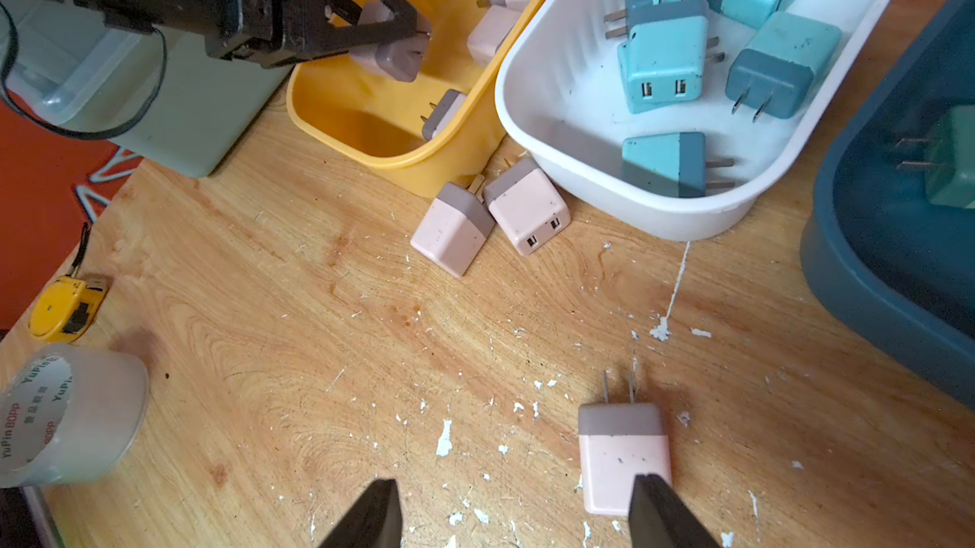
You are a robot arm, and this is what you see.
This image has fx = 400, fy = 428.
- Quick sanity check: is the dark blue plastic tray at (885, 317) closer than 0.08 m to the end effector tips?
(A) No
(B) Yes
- (A) No
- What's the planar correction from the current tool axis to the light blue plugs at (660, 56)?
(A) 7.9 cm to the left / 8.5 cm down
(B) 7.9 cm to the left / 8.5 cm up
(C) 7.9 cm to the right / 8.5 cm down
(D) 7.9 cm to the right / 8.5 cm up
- (D) 7.9 cm to the right / 8.5 cm up
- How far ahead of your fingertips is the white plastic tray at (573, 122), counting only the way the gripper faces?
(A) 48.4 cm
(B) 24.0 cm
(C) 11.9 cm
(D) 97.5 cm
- (B) 24.0 cm
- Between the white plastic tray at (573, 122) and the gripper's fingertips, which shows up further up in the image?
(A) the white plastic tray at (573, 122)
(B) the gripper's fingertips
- (A) the white plastic tray at (573, 122)
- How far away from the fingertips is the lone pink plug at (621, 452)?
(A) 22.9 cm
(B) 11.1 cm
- (B) 11.1 cm
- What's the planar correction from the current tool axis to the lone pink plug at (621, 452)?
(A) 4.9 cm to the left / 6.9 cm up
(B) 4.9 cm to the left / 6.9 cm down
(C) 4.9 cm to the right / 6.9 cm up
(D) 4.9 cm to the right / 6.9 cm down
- (D) 4.9 cm to the right / 6.9 cm down
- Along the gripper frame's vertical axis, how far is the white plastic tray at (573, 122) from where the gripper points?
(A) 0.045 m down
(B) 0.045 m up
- (B) 0.045 m up
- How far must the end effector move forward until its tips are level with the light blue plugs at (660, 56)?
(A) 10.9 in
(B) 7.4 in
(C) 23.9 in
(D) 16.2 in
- (B) 7.4 in
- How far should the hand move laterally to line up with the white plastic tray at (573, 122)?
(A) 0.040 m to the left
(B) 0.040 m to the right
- (B) 0.040 m to the right
